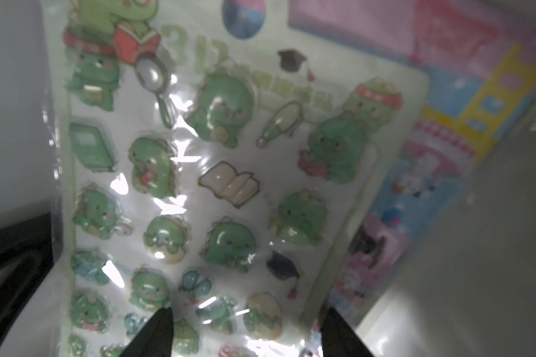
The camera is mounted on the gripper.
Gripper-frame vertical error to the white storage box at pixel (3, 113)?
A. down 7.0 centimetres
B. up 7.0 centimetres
B
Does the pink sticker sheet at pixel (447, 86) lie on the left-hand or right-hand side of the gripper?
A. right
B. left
A
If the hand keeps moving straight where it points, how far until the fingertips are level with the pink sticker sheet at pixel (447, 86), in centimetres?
0.7 centimetres
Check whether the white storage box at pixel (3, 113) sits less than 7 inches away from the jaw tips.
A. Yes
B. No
A
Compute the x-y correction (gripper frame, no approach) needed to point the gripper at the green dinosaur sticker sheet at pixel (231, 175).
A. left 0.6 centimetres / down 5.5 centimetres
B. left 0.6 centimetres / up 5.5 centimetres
B
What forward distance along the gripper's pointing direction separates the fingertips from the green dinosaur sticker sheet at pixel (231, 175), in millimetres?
6 millimetres
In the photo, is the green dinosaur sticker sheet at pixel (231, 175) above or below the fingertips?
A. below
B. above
B
